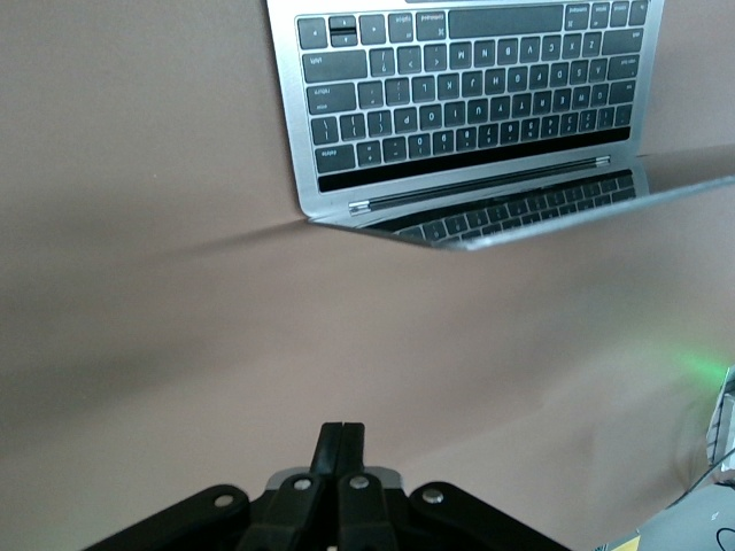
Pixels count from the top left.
Measured point to point, point (x=396, y=170) and the laptop at (x=472, y=98) are 7.4 cm apart.
Ranking point (x=232, y=106) and the laptop at (x=472, y=98) by depth, the farther comes out as the laptop at (x=472, y=98).
Of the pair point (x=343, y=226) and point (x=208, y=69), the one farther out is point (x=343, y=226).
The vector from point (x=208, y=69) to point (x=232, y=106) has a length of 2.3 cm.
